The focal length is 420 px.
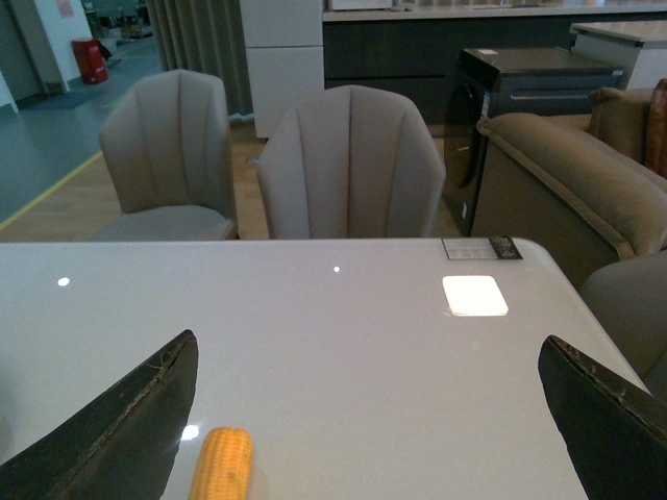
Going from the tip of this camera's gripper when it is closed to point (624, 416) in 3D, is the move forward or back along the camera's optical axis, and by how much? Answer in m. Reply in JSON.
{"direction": "back", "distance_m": 0.027}

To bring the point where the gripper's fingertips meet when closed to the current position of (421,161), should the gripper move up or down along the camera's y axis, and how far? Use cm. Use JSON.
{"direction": "up", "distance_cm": 23.8}

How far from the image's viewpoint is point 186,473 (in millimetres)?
419

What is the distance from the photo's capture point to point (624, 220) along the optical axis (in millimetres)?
1022

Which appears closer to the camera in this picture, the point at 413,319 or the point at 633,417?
the point at 633,417

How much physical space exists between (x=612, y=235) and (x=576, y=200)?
0.578ft

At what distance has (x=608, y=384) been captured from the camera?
0.079 metres

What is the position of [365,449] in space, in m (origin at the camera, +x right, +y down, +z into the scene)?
(0.035, 0.214, 0.453)

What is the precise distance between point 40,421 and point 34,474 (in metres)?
0.556

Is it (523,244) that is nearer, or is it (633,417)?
(633,417)

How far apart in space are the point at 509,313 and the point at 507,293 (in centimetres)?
5.4

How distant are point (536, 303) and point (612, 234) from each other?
55.0 centimetres

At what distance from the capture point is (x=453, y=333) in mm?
618

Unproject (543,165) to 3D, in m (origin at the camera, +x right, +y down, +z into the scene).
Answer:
(0.692, -0.297, 1.362)

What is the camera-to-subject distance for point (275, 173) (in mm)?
980

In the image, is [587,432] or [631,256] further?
[631,256]

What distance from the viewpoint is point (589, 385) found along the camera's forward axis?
8.2 centimetres

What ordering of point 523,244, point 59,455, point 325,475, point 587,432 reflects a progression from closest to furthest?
point 59,455, point 587,432, point 325,475, point 523,244

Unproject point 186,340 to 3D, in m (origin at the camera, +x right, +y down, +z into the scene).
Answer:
(-0.033, 0.019, 0.094)

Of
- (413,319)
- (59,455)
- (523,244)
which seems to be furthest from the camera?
(523,244)

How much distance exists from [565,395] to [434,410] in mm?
445

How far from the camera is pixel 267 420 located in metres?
0.482

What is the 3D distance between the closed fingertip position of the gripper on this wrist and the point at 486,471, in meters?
0.418

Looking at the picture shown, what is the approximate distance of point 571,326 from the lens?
0.625 meters

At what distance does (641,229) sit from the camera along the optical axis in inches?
38.62

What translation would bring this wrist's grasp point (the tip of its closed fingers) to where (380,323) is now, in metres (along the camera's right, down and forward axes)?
(0.065, 0.083, 0.541)

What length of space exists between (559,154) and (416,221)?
0.634 meters
